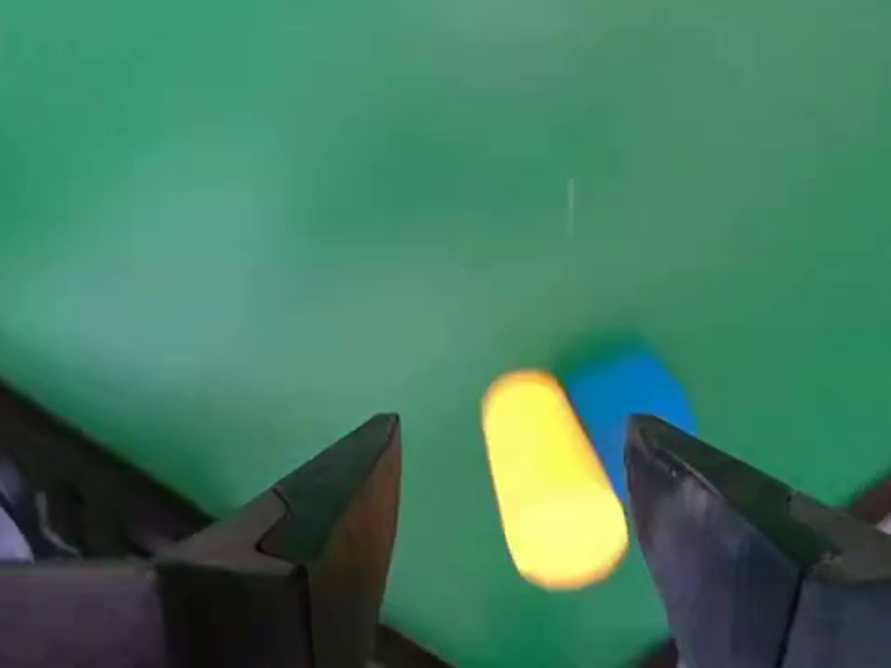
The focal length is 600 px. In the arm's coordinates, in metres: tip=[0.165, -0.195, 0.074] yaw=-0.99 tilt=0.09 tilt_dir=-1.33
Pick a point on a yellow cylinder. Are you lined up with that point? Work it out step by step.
Yellow cylinder: at (552, 475)
Where the gripper would land: (473, 298)
Gap right in the picture ≈ 0.014 m
Gap up in the picture ≈ -0.028 m
Picture right, in the arm's axes = (cos(yaw), sin(yaw)) = (cos(-0.99), sin(-0.99)) = (0.549, -0.836)
Picture up, in the arm's axes = (-sin(yaw), cos(yaw)) = (0.836, 0.549)
Move = gap right · picture right + gap up · picture up = 0.014 · (0.549, -0.836) + (-0.028) · (0.836, 0.549) = (-0.016, -0.027) m
Goal = tip + move = (0.165, -0.195) + (-0.016, -0.027) = (0.149, -0.222) m
Distance to move = √((-0.016)² + (-0.027)²) = 0.031 m
Lined up (within 0.02 m)? 0.031 ≥ 0.02, so no
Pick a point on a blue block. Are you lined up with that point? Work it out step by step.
Blue block: at (628, 398)
Where the gripper would land: (473, 298)
Gap right in the picture ≈ 0.044 m
Gap up in the picture ≈ -0.025 m
Picture right, in the arm's axes = (cos(yaw), sin(yaw)) = (cos(-0.99), sin(-0.99)) = (0.549, -0.836)
Picture up, in the arm's axes = (-sin(yaw), cos(yaw)) = (0.836, 0.549)
Move = gap right · picture right + gap up · picture up = 0.044 · (0.549, -0.836) + (-0.025) · (0.836, 0.549) = (0.003, -0.051) m
Goal = tip + move = (0.165, -0.195) + (0.003, -0.051) = (0.168, -0.246) m
Distance to move = √(0.003² + (-0.051)²) = 0.051 m
Lined up (within 0.02 m)? 0.051 ≥ 0.02, so no
